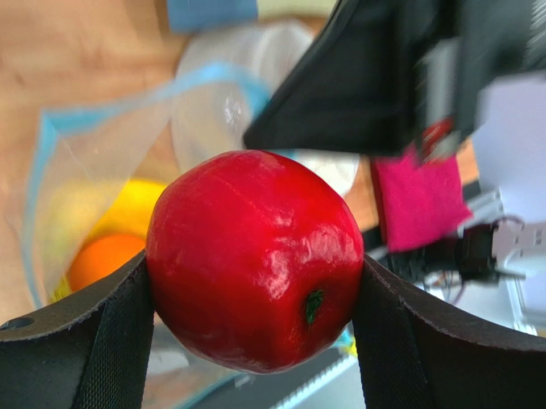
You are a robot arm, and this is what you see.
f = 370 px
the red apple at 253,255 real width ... 7.1 centimetres.
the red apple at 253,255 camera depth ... 10.1 centimetres.
